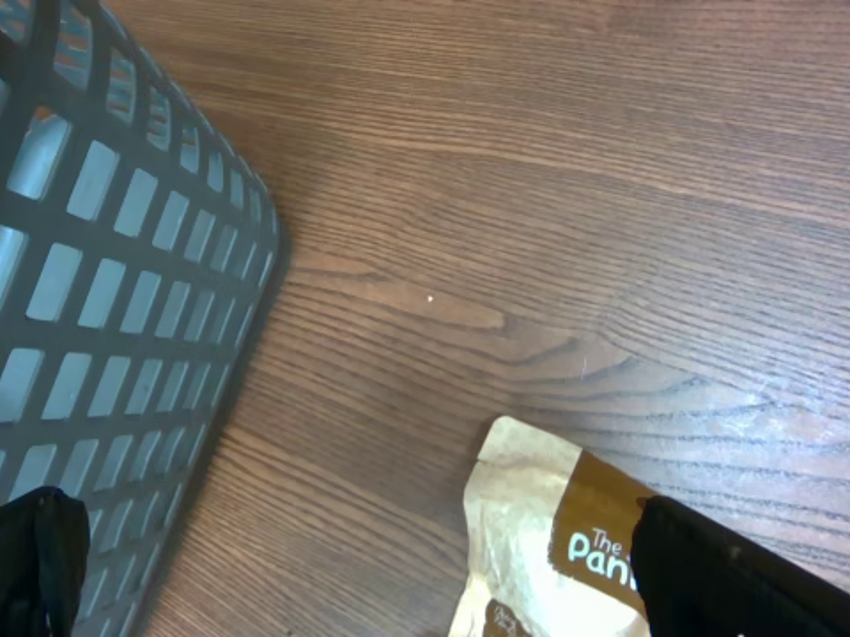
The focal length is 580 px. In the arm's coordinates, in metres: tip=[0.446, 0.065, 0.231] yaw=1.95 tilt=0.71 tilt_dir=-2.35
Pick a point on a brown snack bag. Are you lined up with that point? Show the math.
Brown snack bag: pixel (551, 503)
Going straight down, the gripper lands at: (483, 458)
Offset right in the image ≈ 0.032 m
Offset up in the image ≈ -0.018 m
Image right, in the arm's axes = (cos(yaw), sin(yaw)) = (cos(1.95), sin(1.95)) = (-0.370, 0.929)
Image up, in the arm's axes = (-sin(yaw), cos(yaw)) = (-0.929, -0.370)
Move = offset right × image right + offset up × image up = 0.032 × (-0.370, 0.929) + (-0.018) × (-0.929, -0.370) = (0.005, 0.036) m
Goal = tip + move = (0.446, 0.065) + (0.005, 0.036) = (0.451, 0.101) m
Length of the move = √(0.005² + 0.036²) = 0.036 m
Lined up (within 0.02 m)? 0.036 ≥ 0.02, so no
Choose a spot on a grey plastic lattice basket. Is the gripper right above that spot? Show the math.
Grey plastic lattice basket: pixel (39, 248)
Going straight down, the gripper lands at: (483, 458)
Offset right in the image ≈ -0.116 m
Offset up in the image ≈ 0.070 m
Image right, in the arm's axes = (cos(yaw), sin(yaw)) = (cos(1.95), sin(1.95)) = (-0.370, 0.929)
Image up, in the arm's axes = (-sin(yaw), cos(yaw)) = (-0.929, -0.370)
Move = offset right × image right + offset up × image up = -0.116 × (-0.370, 0.929) + 0.070 × (-0.929, -0.370) = (-0.022, -0.134) m
Goal = tip + move = (0.446, 0.065) + (-0.022, -0.134) = (0.424, -0.069) m
Length of the move = √((-0.022)² + (-0.134)²) = 0.136 m
Lined up (within 0.02 m)? 0.136 ≥ 0.02, so no
